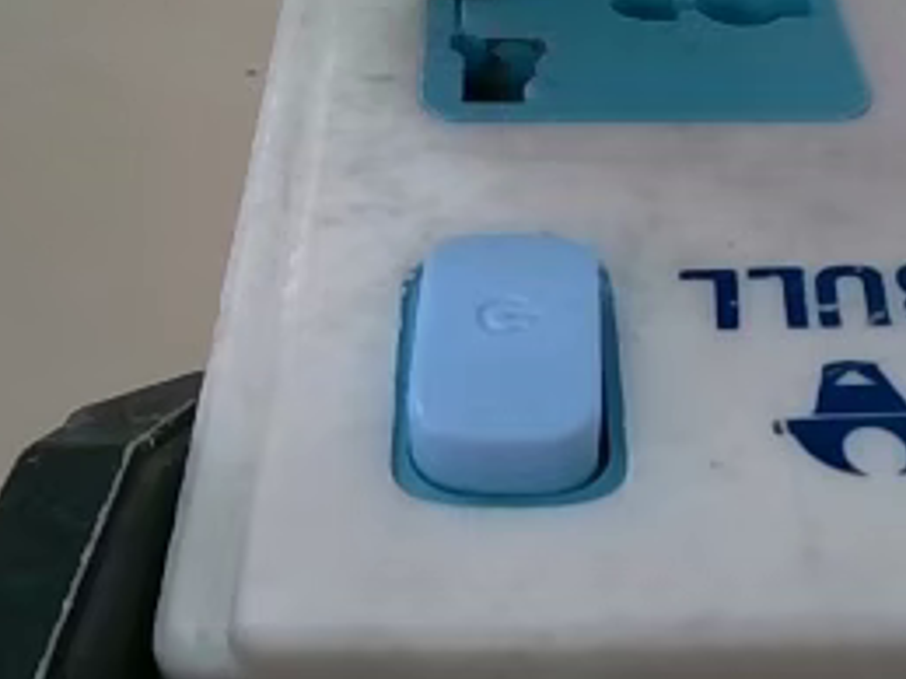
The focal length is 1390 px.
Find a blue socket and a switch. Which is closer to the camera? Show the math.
Blue socket: at (655, 15), depth ~ 11.0 cm
Switch: at (505, 365), depth ~ 7.4 cm
Depths: 7.4 < 11.0
Closer: switch
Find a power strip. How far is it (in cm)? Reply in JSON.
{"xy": [641, 323], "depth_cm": 8.1}
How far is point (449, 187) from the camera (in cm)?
9.0
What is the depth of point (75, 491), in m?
0.072
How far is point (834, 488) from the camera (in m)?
0.072
